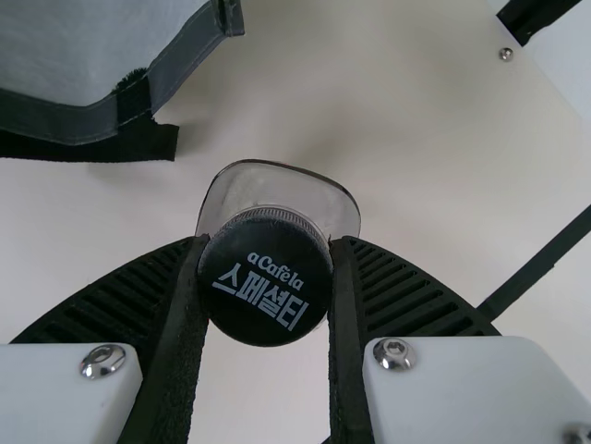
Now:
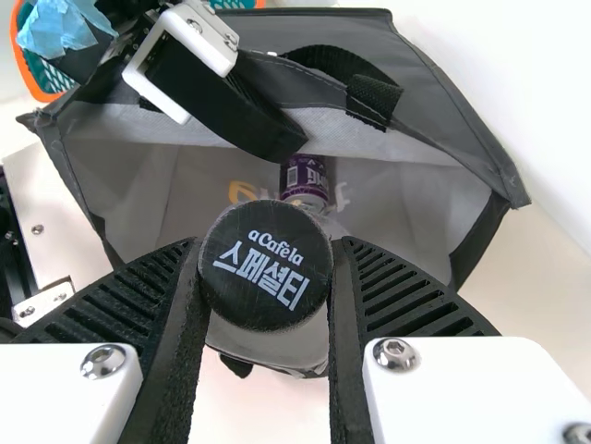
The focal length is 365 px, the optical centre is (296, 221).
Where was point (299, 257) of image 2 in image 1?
moved
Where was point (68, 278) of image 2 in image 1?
out of view
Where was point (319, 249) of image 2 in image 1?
moved
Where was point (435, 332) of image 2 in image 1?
on the gripper
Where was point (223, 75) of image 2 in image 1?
out of view
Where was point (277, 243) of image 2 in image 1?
moved
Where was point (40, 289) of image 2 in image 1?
out of view
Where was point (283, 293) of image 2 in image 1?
moved
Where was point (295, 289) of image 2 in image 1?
moved
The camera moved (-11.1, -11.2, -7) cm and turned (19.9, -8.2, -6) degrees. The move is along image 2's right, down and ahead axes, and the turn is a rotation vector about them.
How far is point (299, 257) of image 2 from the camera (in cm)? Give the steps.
Same point in image 1: it moved, so can't triangulate
Depth ≈ 9.9 cm
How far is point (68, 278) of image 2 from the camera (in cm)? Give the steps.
Same point in image 1: out of view, so can't triangulate
Depth ≈ 44.9 cm
